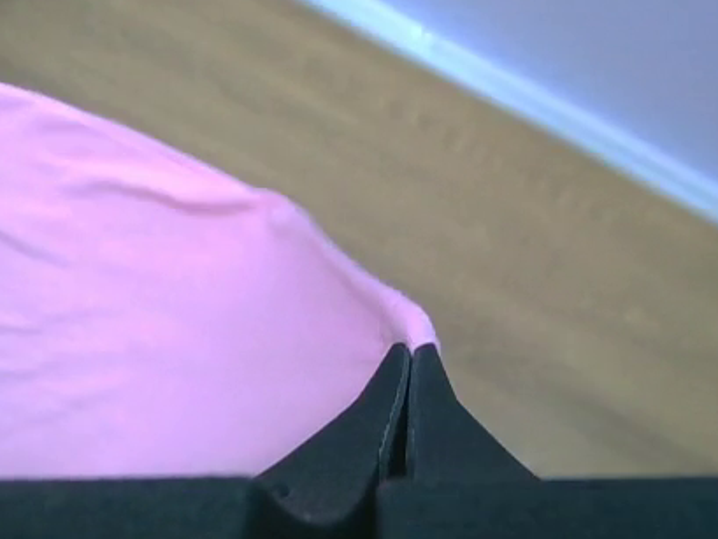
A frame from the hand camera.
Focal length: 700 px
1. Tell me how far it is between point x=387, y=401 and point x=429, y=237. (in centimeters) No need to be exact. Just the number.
51
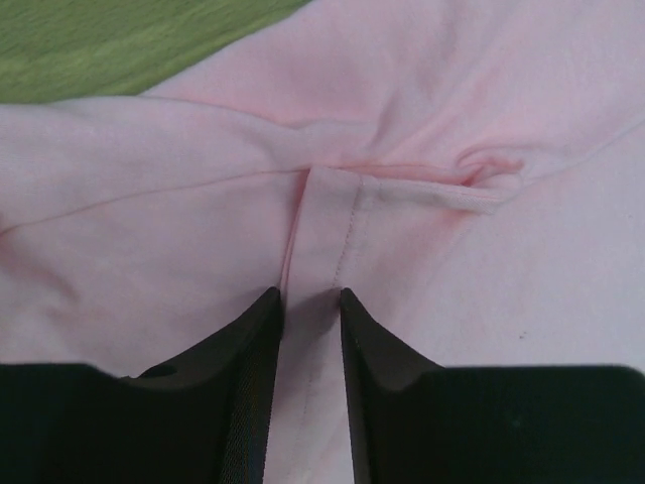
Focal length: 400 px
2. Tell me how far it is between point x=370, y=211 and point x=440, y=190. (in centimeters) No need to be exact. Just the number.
3
